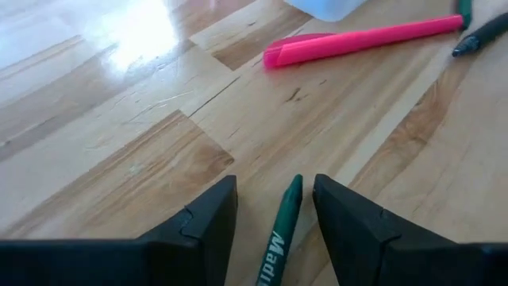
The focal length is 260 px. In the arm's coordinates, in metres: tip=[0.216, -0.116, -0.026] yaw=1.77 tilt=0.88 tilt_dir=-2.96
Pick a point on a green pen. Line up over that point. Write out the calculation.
Green pen: pixel (279, 237)
Where the gripper would land: (279, 190)
Offset right in the picture ≈ -0.003 m
Offset up in the picture ≈ -0.023 m
Picture right, in the arm's axes = (cos(yaw), sin(yaw)) = (cos(1.77), sin(1.77)) = (-0.198, 0.980)
Picture up, in the arm's axes = (-sin(yaw), cos(yaw)) = (-0.980, -0.198)
Move = offset right · picture right + offset up · picture up = -0.003 · (-0.198, 0.980) + (-0.023) · (-0.980, -0.198) = (0.023, 0.002) m
New position = tip + move = (0.216, -0.116) + (0.023, 0.002) = (0.239, -0.114) m
Length of the move = √(0.023² + 0.002²) = 0.023 m
Lined up before the move (within 0.02 m)? 0.023 ≥ 0.02, so no
